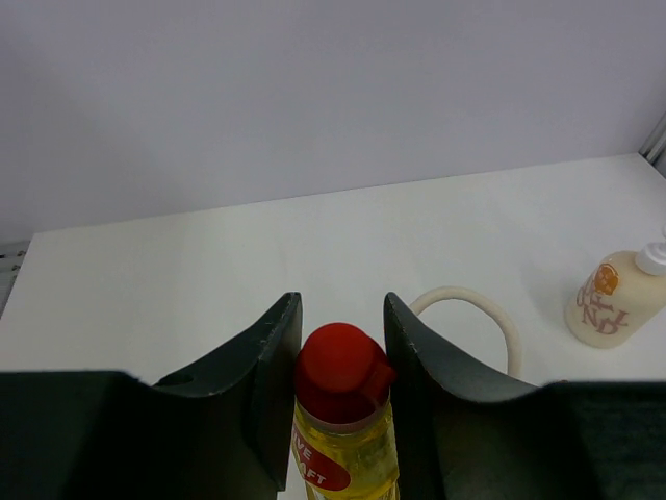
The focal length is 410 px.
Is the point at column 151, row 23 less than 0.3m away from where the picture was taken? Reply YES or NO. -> NO.
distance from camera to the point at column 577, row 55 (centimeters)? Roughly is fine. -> Roughly 60cm.
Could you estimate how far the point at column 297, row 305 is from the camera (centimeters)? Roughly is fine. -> I'd say 13cm.
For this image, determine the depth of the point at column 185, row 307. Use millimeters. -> That's 575mm.
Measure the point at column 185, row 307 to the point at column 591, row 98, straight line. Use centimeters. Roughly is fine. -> It comes to 72cm.
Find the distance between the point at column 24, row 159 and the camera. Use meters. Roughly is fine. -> 0.57m, roughly.
